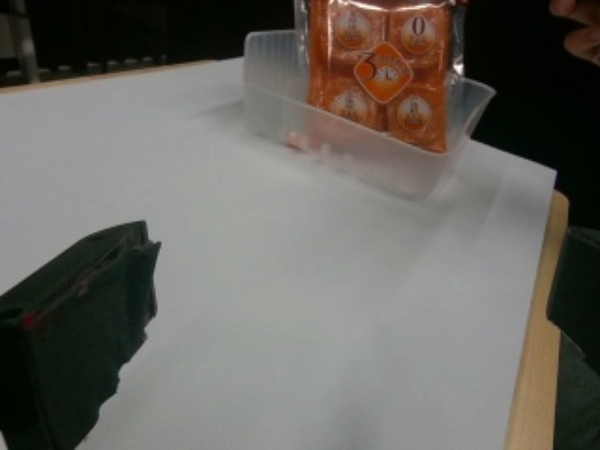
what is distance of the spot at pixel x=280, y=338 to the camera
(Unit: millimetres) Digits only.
222
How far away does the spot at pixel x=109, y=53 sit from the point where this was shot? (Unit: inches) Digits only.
93.3
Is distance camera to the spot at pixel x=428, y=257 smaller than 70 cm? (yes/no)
Yes
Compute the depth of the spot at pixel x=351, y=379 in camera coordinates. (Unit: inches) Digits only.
8.2
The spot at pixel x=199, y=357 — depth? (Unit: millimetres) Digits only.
204
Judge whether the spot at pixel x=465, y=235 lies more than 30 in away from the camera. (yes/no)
No
